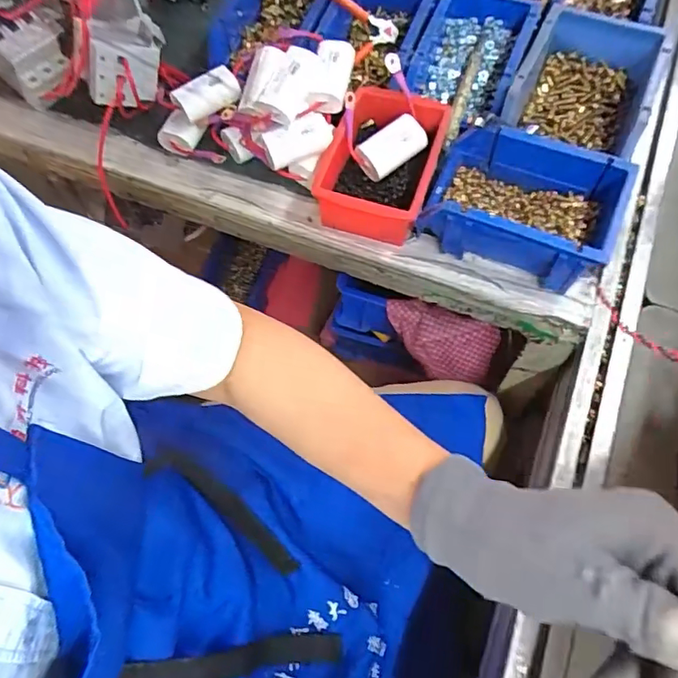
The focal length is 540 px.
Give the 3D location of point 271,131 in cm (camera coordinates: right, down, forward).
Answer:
(-6.3, -19.3, 50.7)

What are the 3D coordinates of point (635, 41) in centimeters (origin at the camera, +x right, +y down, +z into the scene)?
(29.4, -29.5, 54.1)

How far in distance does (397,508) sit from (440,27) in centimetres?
52.1

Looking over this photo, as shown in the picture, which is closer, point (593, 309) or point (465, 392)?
point (593, 309)

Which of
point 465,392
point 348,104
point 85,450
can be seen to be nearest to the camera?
point 85,450

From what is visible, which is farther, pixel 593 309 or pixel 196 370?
pixel 593 309

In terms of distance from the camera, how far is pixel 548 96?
56.7 cm

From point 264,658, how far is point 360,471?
0.905ft

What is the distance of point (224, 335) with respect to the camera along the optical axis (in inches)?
14.07

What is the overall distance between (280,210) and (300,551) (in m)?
0.331

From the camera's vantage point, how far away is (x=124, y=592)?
394mm

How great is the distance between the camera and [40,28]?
0.566m

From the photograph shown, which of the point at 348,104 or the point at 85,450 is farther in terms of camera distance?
the point at 348,104

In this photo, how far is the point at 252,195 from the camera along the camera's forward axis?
0.549 meters

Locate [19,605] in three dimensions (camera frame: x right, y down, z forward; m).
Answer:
(-0.152, 0.127, 0.259)

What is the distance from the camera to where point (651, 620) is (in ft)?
0.658

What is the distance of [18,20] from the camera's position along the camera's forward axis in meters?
0.563

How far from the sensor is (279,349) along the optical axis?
1.223 ft

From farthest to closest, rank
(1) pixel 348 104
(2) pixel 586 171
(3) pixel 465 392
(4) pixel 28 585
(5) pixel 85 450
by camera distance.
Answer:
(3) pixel 465 392, (1) pixel 348 104, (2) pixel 586 171, (5) pixel 85 450, (4) pixel 28 585

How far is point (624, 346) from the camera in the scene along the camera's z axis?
0.490m

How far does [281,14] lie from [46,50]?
0.258 metres

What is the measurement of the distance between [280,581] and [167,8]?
69.5 centimetres

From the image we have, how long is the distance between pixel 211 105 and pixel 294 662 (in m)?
0.543
